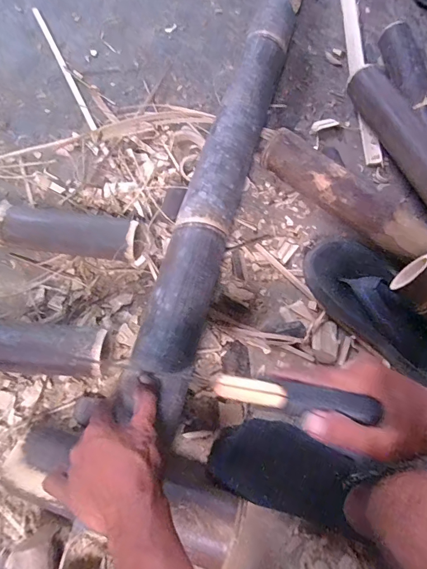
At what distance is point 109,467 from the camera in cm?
39.2

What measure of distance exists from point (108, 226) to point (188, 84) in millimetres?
358

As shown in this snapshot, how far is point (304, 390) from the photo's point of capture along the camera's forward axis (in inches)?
13.05

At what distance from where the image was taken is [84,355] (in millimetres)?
491

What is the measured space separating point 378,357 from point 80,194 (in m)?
0.531

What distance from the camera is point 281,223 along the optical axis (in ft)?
2.107

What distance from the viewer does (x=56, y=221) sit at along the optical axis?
1.874ft

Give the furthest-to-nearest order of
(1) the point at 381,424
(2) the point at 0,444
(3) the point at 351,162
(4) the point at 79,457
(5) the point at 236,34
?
1. (5) the point at 236,34
2. (3) the point at 351,162
3. (2) the point at 0,444
4. (4) the point at 79,457
5. (1) the point at 381,424

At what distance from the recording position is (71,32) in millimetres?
769

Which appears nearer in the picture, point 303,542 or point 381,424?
point 381,424

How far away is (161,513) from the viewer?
1.163 feet

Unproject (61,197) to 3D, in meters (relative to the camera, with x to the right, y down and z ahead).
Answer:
(-0.251, -0.144, 0.653)

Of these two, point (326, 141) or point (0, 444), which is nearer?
point (0, 444)

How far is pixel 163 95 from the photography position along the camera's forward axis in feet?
2.382

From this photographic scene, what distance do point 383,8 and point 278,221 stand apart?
573 mm

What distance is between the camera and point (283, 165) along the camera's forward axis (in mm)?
607

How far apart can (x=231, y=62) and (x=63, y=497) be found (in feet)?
2.516

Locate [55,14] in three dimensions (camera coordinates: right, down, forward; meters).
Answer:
(-0.317, -0.542, 0.781)

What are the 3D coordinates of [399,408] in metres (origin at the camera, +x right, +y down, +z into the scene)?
(0.149, 0.099, 0.310)

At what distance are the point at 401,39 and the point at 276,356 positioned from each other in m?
0.647

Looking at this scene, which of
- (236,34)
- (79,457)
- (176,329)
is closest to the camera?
(79,457)

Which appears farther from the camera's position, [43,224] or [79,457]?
[43,224]

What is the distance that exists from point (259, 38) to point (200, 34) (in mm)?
184
